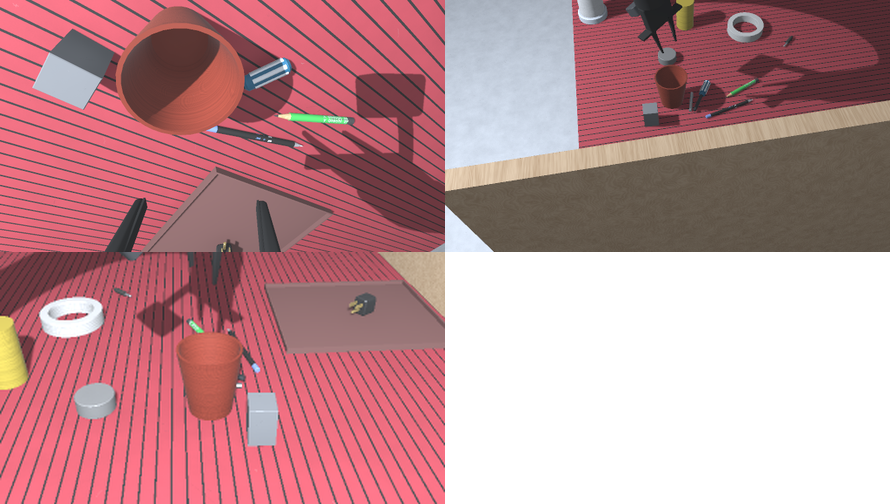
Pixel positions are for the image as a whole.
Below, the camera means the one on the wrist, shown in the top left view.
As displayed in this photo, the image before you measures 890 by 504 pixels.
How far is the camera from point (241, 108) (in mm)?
301

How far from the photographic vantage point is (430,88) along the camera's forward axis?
32.7 cm

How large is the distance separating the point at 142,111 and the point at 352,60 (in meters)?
0.232

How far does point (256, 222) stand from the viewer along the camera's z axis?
1.467 ft

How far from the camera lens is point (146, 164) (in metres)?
0.331

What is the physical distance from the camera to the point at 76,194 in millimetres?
345

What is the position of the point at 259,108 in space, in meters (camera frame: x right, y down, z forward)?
(0.044, -0.021, 0.304)

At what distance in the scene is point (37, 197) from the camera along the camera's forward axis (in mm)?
336

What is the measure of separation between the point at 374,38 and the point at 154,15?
0.227m

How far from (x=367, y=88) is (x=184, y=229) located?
0.333 metres

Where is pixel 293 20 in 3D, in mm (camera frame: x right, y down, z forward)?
(69, -101, 246)

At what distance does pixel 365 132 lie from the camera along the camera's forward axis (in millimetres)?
358

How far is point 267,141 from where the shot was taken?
32.8cm

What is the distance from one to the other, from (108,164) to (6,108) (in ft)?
0.370

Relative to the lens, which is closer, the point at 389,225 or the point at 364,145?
the point at 364,145
